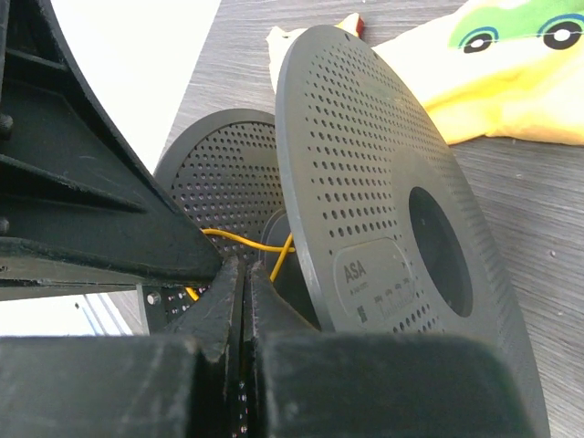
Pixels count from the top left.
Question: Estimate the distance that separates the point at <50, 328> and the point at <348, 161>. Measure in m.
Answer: approximately 0.744 m

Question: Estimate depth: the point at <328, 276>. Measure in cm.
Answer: approximately 9.1 cm

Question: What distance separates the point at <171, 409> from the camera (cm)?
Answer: approximately 3.2 cm

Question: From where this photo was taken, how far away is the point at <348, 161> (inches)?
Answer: approximately 4.6 in

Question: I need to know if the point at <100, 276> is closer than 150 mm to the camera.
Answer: yep

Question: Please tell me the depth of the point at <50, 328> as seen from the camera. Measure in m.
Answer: approximately 0.668 m

